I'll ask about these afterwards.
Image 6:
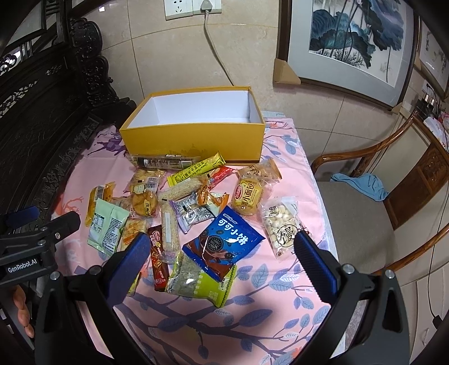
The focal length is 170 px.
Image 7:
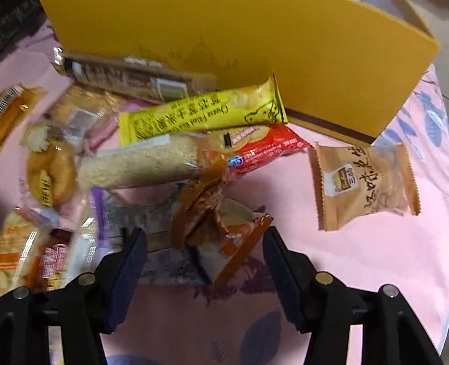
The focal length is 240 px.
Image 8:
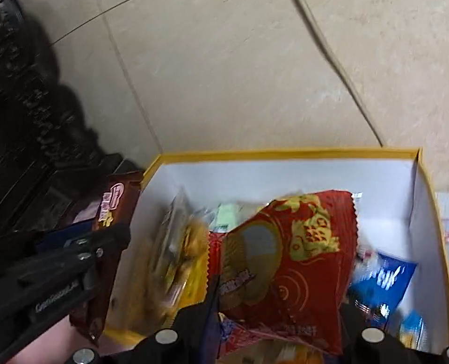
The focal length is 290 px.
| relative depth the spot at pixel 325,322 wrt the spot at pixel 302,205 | -2.3cm |
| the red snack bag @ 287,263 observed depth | 8.5cm |
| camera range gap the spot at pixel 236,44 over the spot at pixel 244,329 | 22.2cm |
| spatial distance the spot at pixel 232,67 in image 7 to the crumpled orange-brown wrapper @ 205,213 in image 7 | 10.6cm |
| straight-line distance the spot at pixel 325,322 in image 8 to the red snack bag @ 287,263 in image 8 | 2.2cm |
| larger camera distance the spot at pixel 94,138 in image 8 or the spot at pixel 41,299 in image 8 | the spot at pixel 94,138 in image 8 |
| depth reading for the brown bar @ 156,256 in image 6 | 27.1cm |
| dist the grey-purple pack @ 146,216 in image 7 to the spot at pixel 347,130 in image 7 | 16.7cm |
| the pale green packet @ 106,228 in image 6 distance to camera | 28.7cm |
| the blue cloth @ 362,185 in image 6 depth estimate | 66.4cm |
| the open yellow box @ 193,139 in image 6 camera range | 35.5cm |
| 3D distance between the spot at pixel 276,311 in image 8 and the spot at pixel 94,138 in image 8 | 53.4cm |
